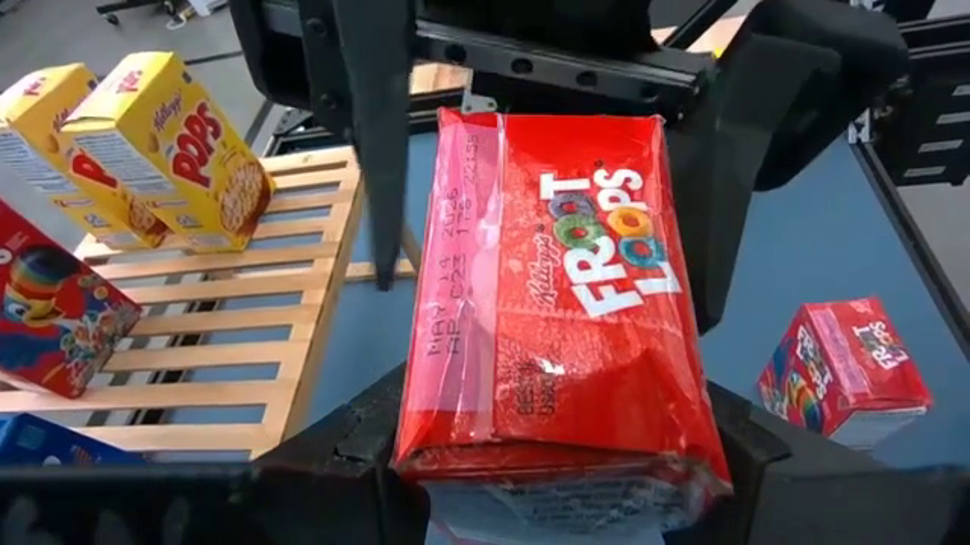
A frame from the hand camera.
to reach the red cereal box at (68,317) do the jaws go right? nope
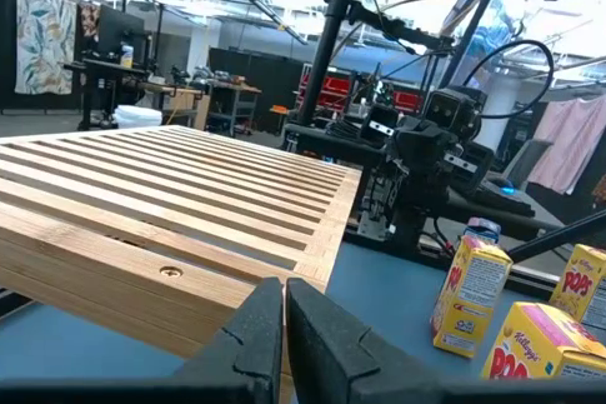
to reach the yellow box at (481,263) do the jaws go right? yep
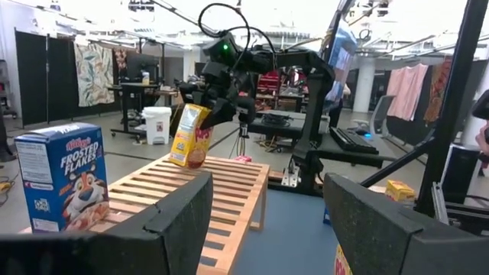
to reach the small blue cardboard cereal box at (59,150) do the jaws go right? nope
